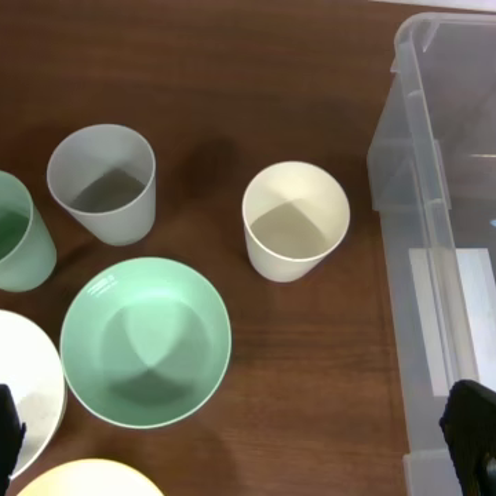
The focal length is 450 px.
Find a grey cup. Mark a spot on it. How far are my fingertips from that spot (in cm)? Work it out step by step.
Where the fingertips would meet: pixel (232, 408), depth ≈ 9.5 cm
Grey cup: pixel (102, 163), depth ≈ 36.8 cm
Forward = object depth − fingertip depth = 36.8 − 9.5 = 27.3 cm
Right of the fingertips ≈ -11.0 cm
Down from the fingertips ≈ -10.5 cm
Straight-line distance = √(forward² + right² + down²) = √(27.3² + (-11.0)² + (-10.5)²) = 31.2 cm
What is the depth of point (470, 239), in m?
0.405
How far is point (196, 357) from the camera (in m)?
0.354
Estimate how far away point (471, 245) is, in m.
0.402
